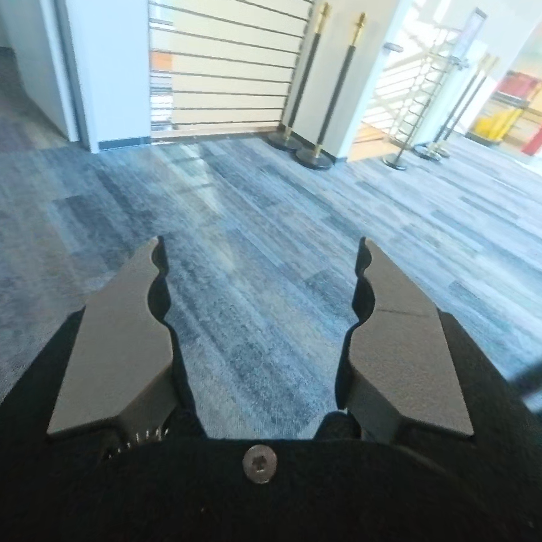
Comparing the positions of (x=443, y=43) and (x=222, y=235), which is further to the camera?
(x=443, y=43)

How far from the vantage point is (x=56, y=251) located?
1152mm

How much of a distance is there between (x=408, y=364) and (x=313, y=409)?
39.33 inches

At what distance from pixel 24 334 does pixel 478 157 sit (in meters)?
4.92

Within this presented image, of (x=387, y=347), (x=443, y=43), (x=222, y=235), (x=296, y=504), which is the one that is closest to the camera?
(x=296, y=504)

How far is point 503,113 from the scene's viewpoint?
430.2 centimetres

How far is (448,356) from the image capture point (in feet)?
0.25

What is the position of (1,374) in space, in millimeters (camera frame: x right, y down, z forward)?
(-758, 288, 813)

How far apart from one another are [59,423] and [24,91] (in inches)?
120.95

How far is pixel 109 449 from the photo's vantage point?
0.188ft

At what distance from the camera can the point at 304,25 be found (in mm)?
2224

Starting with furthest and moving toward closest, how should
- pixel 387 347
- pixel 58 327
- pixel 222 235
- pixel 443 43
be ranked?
pixel 443 43
pixel 222 235
pixel 58 327
pixel 387 347

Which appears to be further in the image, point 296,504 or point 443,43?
point 443,43

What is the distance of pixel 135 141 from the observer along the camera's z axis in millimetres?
1888

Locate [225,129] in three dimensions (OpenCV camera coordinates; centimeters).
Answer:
(-38.5, -118.6, 238.0)

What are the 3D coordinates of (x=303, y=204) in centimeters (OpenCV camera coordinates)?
(20.8, -44.4, 191.6)

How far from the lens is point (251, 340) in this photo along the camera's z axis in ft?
3.59

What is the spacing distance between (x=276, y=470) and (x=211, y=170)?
2053 mm

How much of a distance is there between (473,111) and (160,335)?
566.8 centimetres

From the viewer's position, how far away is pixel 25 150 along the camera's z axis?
5.220 feet

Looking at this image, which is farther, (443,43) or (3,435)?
(443,43)

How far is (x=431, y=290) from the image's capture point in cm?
158.7

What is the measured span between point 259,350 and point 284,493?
1.06 metres
